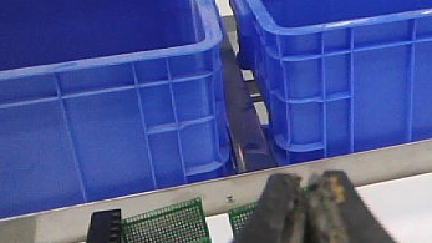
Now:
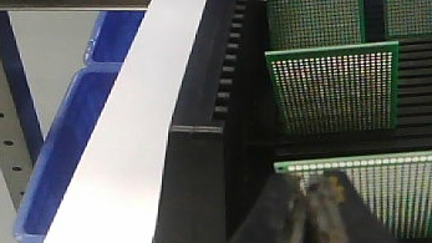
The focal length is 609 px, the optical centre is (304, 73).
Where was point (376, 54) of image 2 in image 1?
out of view
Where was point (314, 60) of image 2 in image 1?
out of view
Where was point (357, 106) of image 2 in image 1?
out of view
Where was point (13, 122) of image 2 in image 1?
out of view
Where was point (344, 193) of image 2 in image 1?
on the gripper
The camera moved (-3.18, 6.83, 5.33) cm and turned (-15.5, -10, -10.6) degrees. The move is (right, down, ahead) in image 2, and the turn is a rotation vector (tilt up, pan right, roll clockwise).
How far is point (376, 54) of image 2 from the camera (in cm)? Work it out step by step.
Match in image 1: out of view, so can't triangulate
Depth by eye ≈ 27.5 cm
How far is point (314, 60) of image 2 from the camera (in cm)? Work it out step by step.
Match in image 1: out of view, so can't triangulate
Depth by eye ≈ 27.7 cm
